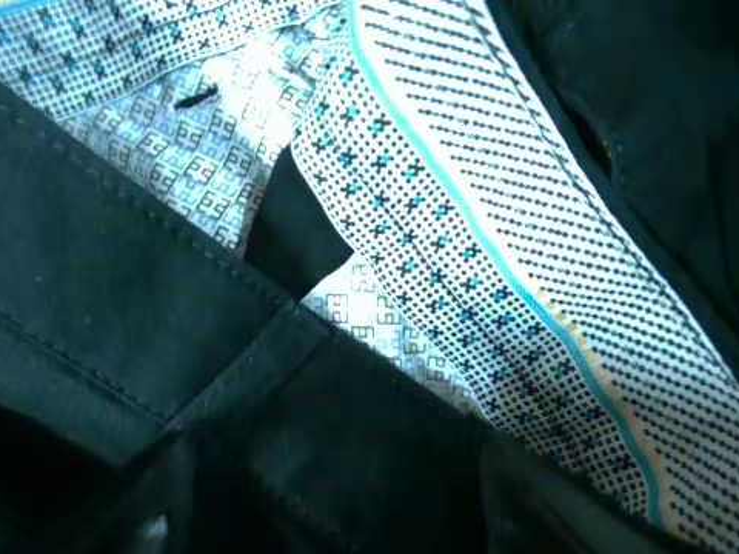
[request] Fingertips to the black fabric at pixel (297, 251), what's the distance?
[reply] The black fabric at pixel (297, 251) is 45mm away.
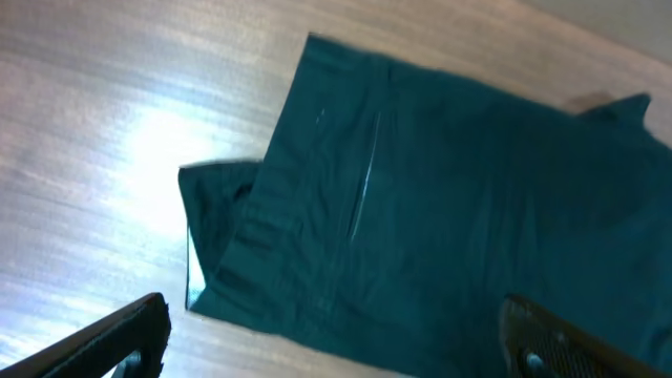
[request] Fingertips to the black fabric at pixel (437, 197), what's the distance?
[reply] The black fabric at pixel (437, 197) is 272mm away.
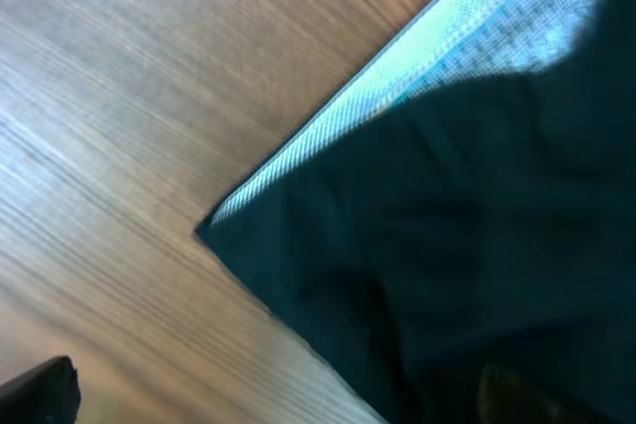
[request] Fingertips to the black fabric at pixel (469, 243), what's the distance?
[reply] The black fabric at pixel (469, 243) is 156mm away.
